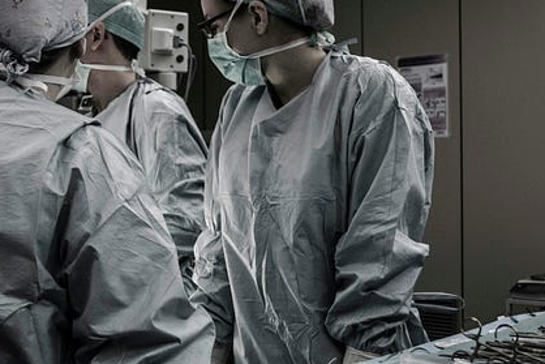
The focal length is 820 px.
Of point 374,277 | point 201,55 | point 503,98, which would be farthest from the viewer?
point 201,55

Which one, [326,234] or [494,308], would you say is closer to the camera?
[326,234]

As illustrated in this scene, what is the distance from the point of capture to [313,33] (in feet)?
6.83

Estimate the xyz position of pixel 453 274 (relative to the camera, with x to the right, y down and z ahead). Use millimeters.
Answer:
(1123, 576, 5123)

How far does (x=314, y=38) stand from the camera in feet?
6.84

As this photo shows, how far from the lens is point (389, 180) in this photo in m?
1.83

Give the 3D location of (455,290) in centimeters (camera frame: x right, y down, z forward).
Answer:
(113, 67, 510)

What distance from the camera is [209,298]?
2123 mm

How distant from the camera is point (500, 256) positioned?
4909 mm

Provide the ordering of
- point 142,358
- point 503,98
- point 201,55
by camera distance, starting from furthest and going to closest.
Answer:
point 201,55, point 503,98, point 142,358

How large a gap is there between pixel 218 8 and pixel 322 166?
51 cm

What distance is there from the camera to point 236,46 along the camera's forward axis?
210 centimetres

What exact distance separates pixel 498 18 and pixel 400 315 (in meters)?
3.53

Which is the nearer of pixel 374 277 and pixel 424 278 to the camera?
pixel 374 277

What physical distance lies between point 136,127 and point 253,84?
58cm

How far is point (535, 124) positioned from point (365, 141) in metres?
3.19

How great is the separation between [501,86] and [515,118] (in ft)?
0.69

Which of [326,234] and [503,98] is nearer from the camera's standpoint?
[326,234]

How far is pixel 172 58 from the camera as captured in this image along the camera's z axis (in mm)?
2788

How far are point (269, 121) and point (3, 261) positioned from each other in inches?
36.8

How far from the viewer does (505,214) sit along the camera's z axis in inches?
192

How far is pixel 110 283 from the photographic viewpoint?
1.25 meters

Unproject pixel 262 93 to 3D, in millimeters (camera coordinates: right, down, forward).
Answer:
(-26, -236, 2183)
